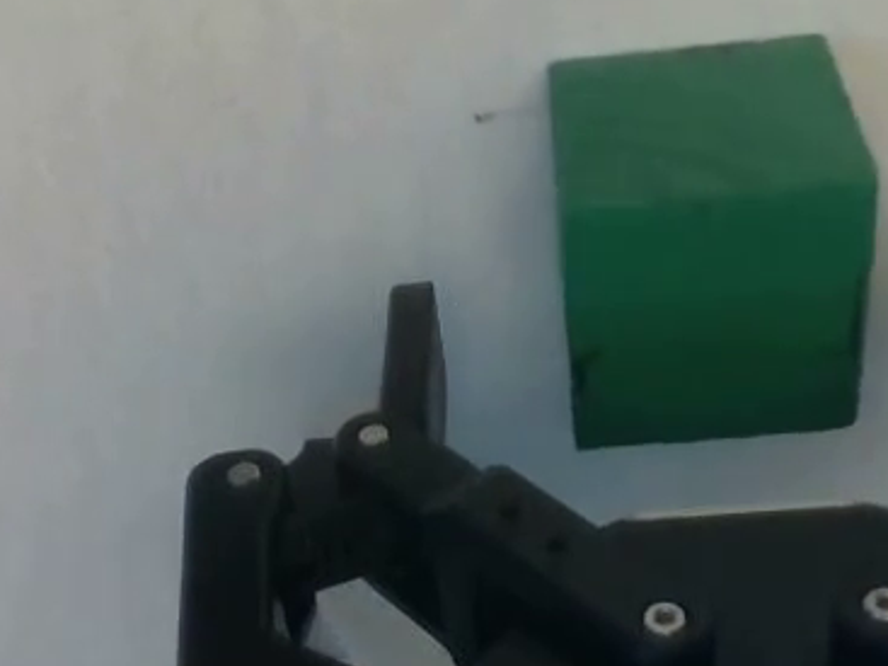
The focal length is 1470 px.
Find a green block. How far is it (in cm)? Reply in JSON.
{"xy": [712, 168], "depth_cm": 22.7}
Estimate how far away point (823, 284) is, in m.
0.231
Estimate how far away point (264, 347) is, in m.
0.298
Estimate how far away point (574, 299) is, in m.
0.234
